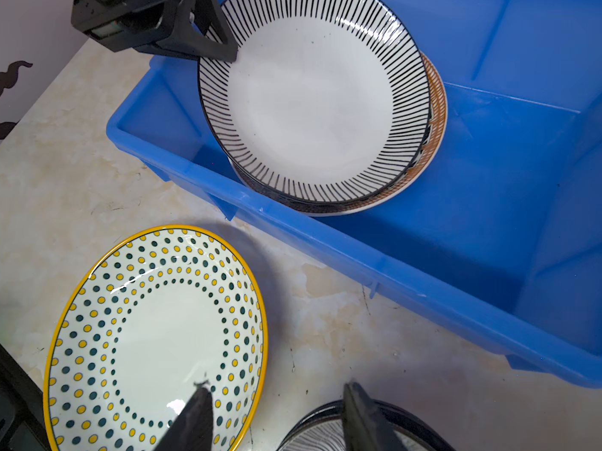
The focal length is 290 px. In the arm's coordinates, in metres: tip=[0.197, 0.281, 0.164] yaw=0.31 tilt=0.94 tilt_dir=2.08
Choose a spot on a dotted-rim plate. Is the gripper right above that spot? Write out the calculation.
Dotted-rim plate: at (161, 338)
Spot straight below the gripper: (323, 387)
Error right in the picture ≈ -0.150 m
Error up in the picture ≈ 0.041 m
Picture right, in the arm's axes = (cos(yaw), sin(yaw)) = (cos(0.31), sin(0.31)) = (0.952, 0.305)
Picture up, in the arm's axes = (-sin(yaw), cos(yaw)) = (-0.305, 0.952)
Move = error right × picture right + error up × picture up = -0.150 × (0.952, 0.305) + 0.041 × (-0.305, 0.952) = (-0.155, -0.007) m
New position = tip + move = (0.197, 0.281) + (-0.155, -0.007) = (0.042, 0.274) m
Distance to move = √((-0.155)² + (-0.007)²) = 0.155 m
Lined up (within 0.02 m)? 0.155 ≥ 0.02, so no
